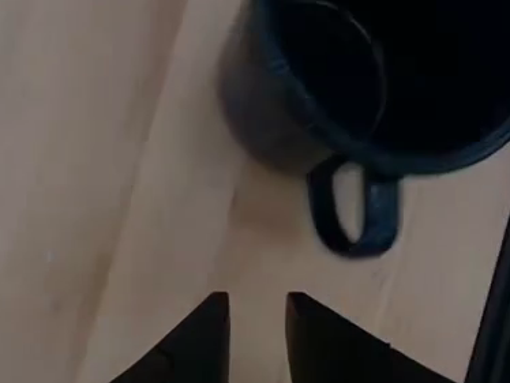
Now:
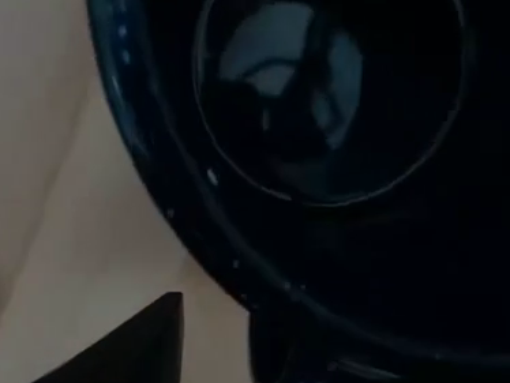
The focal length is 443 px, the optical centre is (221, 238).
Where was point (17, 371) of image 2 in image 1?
[116, 323]
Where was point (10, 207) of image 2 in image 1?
[101, 200]
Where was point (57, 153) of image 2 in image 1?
[130, 158]
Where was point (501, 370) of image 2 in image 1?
on the gripper
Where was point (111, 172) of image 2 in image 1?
[166, 166]
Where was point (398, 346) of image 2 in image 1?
on the gripper
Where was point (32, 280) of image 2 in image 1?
[121, 250]
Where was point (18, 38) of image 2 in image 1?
[98, 89]
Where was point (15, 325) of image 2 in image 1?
[112, 286]
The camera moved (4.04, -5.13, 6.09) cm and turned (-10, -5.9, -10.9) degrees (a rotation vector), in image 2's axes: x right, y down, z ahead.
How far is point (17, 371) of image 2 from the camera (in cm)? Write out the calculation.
Same point in image 1: (116, 323)
Lens distortion: small
Without the rotation = (116, 323) rotated by (10, 5.9, 10.9) degrees = (158, 228)
Disparity in y = 228 - 371 = -143 px
Pixels from centre = 228 - 238 = -10 px
Depth = (focal length · move down - pixels from centre · move ahead) / disparity = (443 · (-5.13) - (-10) · 6.09) / (-143) = (-2272.59 - (-60.9)) / (-143) = -2211.69 / (-143) = 15.5 cm
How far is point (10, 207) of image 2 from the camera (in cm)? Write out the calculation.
Same point in image 1: (101, 200)
Lens distortion: small
Without the rotation = (101, 200) rotated by (10, 5.9, 10.9) degrees = (162, 104)
Disparity in x = 162 - 10 = 152 px
Pixels from centre = 162 - 221 = -59 px
Depth = (focal length · move right - pixels from centre · move ahead) / disparity = (443 · 4.04 - (-59) · 6.09) / 152 = (1789.72 - (-359.31)) / 152 = 2149.03 / 152 = 14.1 cm
